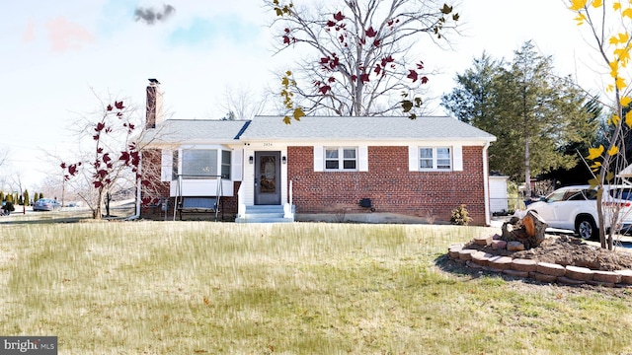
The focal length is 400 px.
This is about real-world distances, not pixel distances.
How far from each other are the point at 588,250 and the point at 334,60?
5.13 meters

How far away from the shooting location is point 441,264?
20.1 ft

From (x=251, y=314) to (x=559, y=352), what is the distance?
9.99 feet

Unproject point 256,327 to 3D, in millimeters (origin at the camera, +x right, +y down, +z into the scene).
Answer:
(-622, 1567, 4168)

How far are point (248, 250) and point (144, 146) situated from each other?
27.6ft

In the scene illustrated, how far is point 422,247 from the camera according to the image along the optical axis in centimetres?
747

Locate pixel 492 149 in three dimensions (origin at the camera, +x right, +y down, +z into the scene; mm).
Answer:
(13058, -2085, 29672)

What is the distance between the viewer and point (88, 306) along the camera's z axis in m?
4.88

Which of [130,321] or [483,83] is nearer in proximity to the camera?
[130,321]

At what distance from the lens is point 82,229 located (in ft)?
33.1

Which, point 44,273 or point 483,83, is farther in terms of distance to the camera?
point 483,83

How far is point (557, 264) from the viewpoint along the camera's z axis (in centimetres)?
529

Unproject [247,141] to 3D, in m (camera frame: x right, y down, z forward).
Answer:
(-2.64, -1.38, 15.38)

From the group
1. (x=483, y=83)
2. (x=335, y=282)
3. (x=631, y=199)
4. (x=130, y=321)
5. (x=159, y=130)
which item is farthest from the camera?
(x=483, y=83)

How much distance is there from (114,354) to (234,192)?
12.4 m

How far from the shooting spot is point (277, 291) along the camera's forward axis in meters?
5.19

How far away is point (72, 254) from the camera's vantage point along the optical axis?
7301 millimetres

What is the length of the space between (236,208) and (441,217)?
8.02 m

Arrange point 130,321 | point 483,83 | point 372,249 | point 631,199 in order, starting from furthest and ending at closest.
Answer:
point 483,83, point 631,199, point 372,249, point 130,321

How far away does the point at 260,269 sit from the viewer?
614 cm

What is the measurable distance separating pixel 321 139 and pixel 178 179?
578 cm

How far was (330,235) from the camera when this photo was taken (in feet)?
29.3

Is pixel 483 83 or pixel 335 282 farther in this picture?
pixel 483 83
